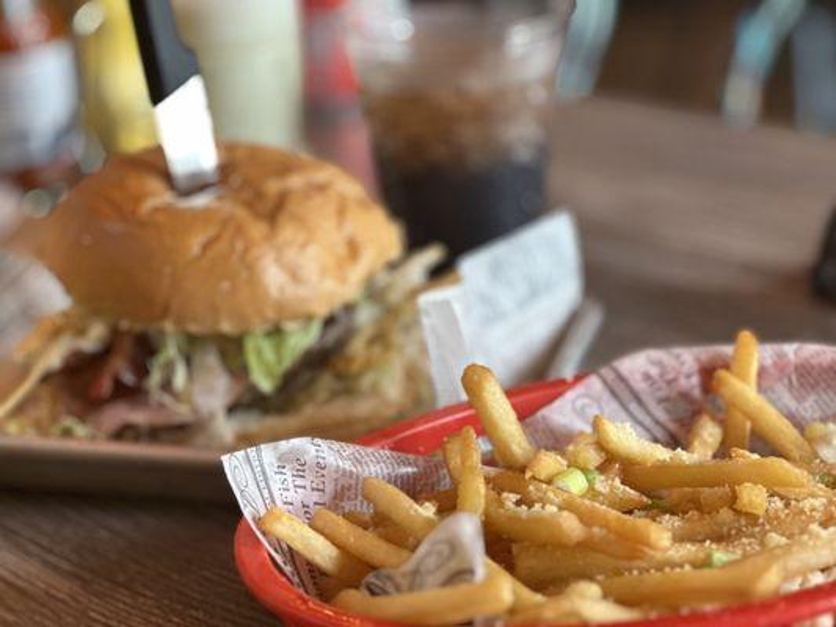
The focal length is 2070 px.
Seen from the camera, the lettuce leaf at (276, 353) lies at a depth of 0.761 m.
